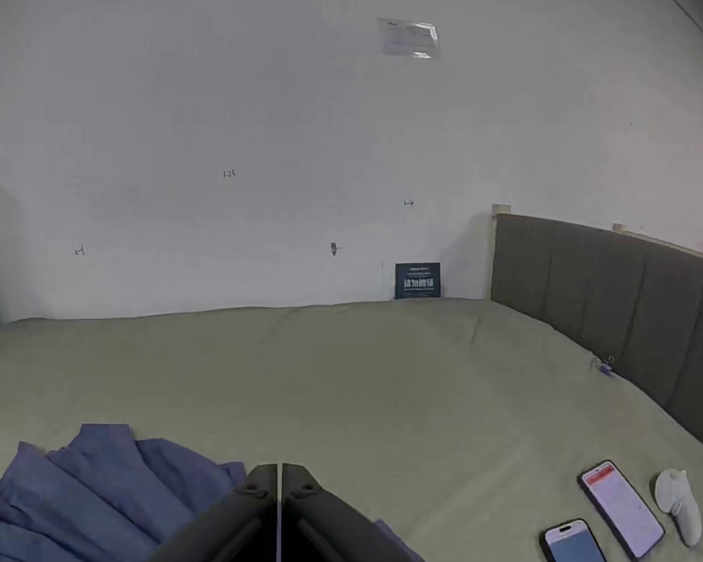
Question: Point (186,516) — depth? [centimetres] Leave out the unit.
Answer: 26.2

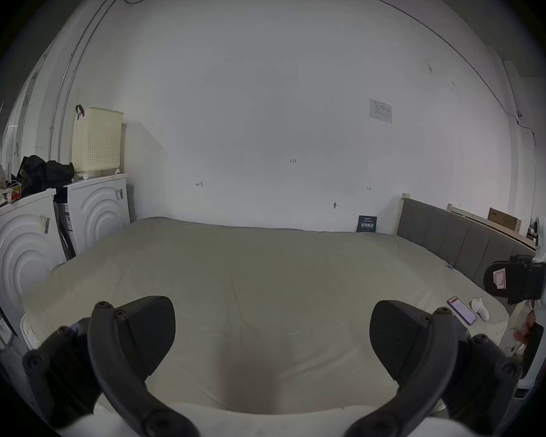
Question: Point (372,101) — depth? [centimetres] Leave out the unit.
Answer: 101.9

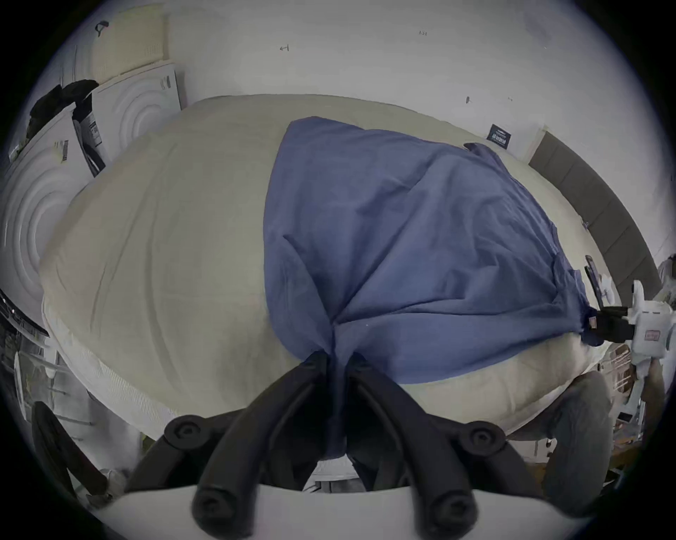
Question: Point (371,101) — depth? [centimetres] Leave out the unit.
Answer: 73.3

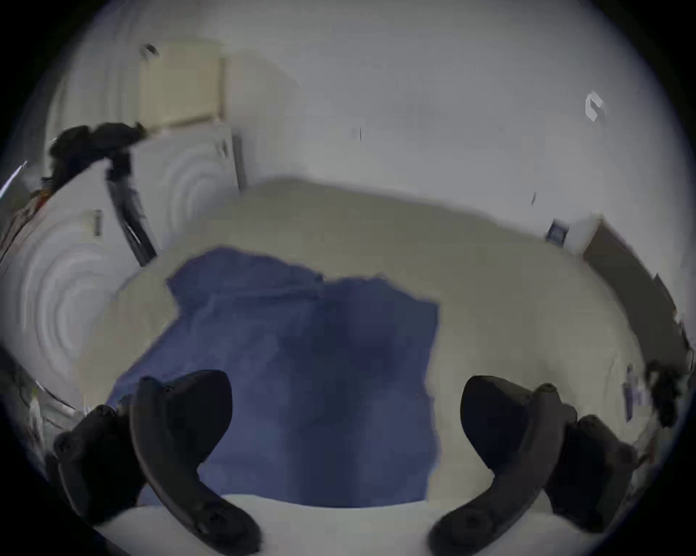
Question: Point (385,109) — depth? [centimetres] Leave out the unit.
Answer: 66.2

